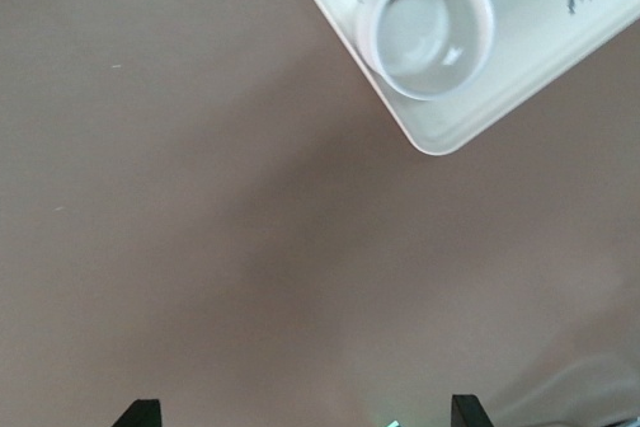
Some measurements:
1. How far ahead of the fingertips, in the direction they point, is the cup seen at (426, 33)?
Something like 29.7 cm.
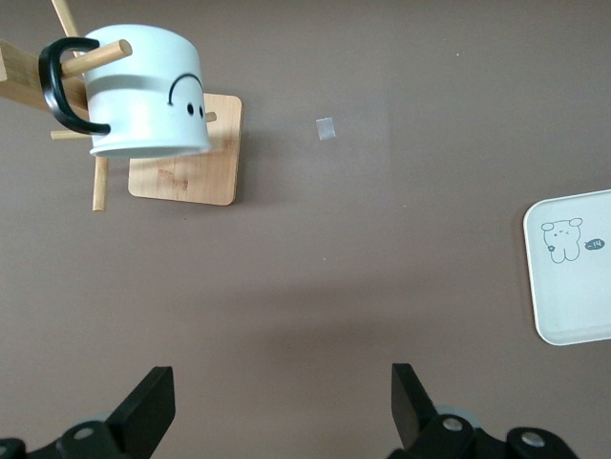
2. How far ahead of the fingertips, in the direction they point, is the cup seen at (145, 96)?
Something like 11.0 cm.
